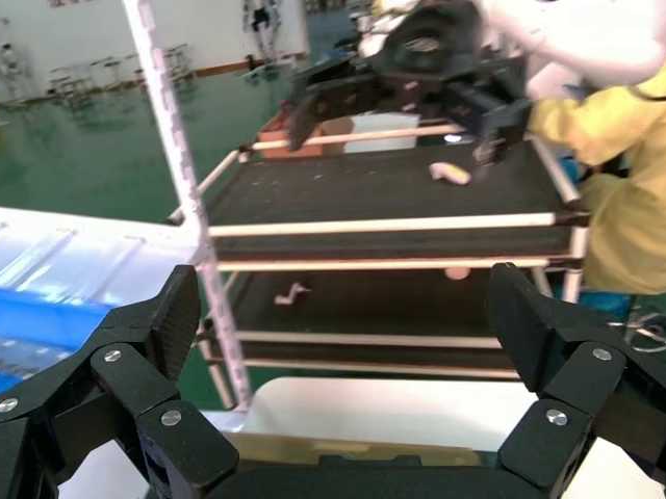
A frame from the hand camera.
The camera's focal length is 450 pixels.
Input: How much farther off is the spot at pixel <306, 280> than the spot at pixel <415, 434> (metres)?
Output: 0.94
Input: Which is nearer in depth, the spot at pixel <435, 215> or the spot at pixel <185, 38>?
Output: spot at pixel <435, 215>
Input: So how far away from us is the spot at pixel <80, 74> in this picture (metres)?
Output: 6.56
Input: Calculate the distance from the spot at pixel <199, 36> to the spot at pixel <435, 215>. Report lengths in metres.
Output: 6.67
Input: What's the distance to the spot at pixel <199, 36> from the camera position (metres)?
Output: 6.67
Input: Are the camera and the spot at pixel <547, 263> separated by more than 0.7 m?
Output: yes
